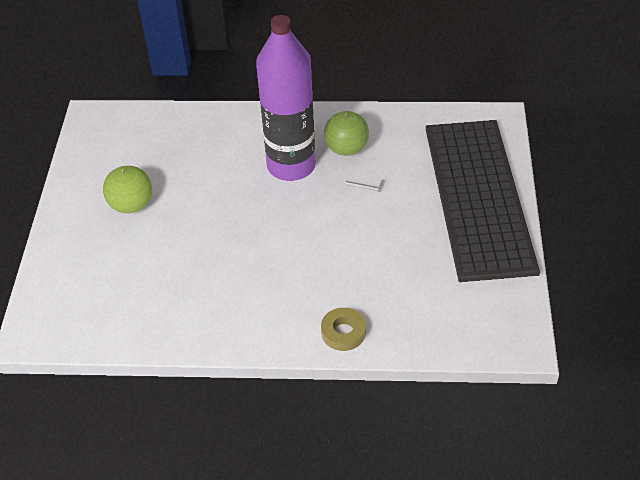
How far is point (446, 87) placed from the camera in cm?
307.9

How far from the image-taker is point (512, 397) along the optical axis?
93.04 inches

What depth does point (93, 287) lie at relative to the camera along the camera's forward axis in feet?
5.394

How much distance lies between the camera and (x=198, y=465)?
2.275m

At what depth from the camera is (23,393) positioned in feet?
7.919

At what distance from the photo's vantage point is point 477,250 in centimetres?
164.7

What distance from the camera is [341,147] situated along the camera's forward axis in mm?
1779

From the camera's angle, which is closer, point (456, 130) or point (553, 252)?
point (456, 130)

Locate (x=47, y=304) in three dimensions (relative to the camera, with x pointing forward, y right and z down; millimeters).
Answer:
(1625, -435, 103)

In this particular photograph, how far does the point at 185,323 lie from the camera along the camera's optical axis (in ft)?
5.221

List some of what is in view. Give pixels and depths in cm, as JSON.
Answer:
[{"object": "bottle", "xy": [286, 103], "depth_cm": 165.0}, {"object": "keyboard", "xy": [480, 202], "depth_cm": 171.5}]

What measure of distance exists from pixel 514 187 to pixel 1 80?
198.8 centimetres

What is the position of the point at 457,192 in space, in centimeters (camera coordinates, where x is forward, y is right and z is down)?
(173.5, 23.4, -8.1)

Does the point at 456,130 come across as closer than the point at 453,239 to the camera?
No

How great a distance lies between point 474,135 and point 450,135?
0.043m

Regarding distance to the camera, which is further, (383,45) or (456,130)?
(383,45)

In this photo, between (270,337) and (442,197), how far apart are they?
39.6 centimetres

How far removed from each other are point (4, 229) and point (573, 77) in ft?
5.647
